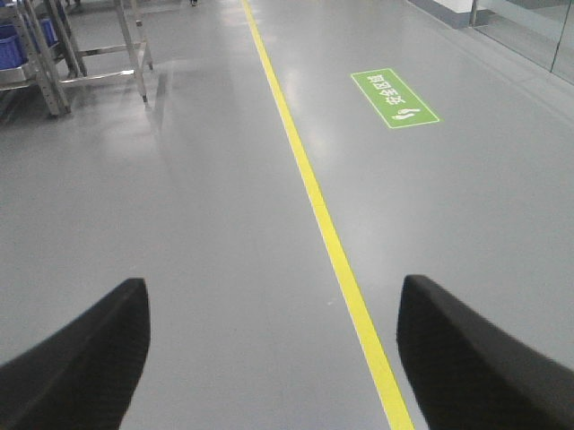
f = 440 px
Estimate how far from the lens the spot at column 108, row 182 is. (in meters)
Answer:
2.031
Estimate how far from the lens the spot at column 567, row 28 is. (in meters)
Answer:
2.453
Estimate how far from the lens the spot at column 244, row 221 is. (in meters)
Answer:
1.717
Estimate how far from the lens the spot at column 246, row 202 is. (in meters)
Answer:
1.819
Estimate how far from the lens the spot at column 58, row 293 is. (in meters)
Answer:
1.502
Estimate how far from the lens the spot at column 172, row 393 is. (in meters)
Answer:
1.175
